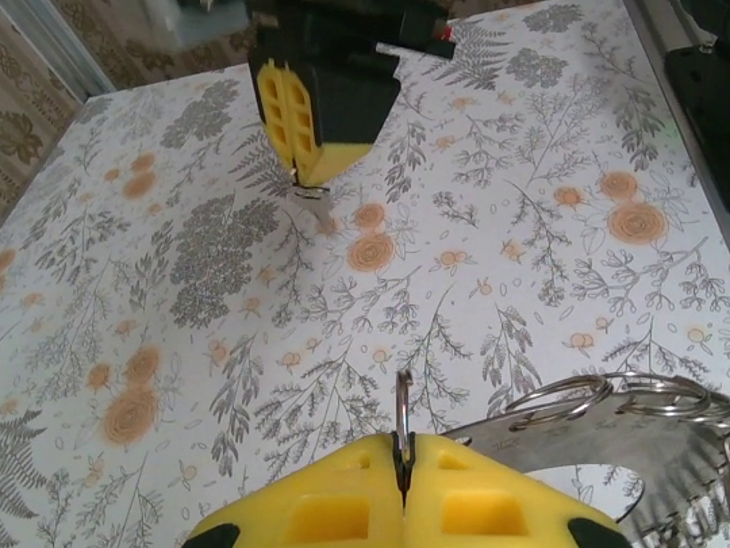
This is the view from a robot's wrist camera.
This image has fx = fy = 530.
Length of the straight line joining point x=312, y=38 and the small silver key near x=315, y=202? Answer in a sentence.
The segment joining point x=312, y=38 and the small silver key near x=315, y=202 has a length of 262 mm.
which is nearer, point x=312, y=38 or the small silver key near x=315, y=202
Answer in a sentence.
Looking at point x=312, y=38 and the small silver key near x=315, y=202, the camera sits closer to point x=312, y=38.
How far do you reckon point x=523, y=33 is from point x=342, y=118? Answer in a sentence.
The distance separating point x=523, y=33 and point x=342, y=118 is roughly 403 mm.
